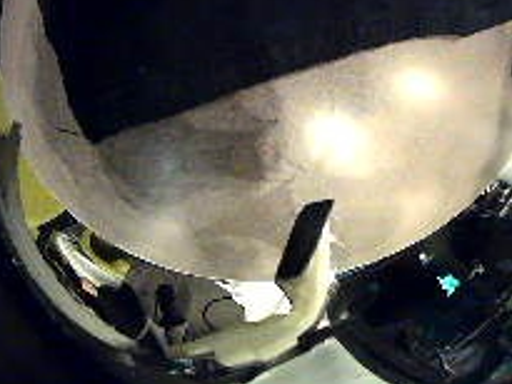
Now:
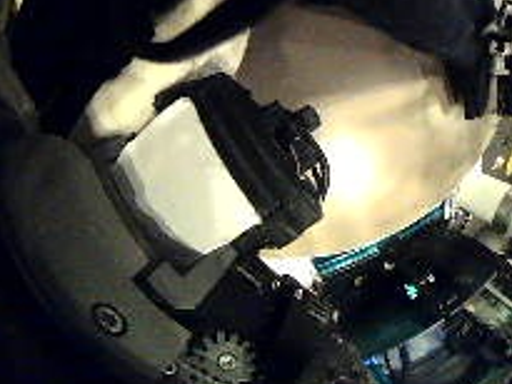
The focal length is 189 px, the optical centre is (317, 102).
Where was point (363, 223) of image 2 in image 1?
[429, 207]
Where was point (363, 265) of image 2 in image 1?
[390, 258]
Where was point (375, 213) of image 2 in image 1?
[448, 189]
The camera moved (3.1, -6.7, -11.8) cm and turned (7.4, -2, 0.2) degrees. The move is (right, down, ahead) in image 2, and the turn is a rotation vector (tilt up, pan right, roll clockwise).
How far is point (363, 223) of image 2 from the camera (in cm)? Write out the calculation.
Match in image 1: (429, 207)
Lens distortion: too large to triangulate
Depth by eye ≈ 22.6 cm
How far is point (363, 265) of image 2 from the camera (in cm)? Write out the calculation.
Match in image 1: (390, 258)
Lens distortion: too large to triangulate
Depth by eye ≈ 31.9 cm
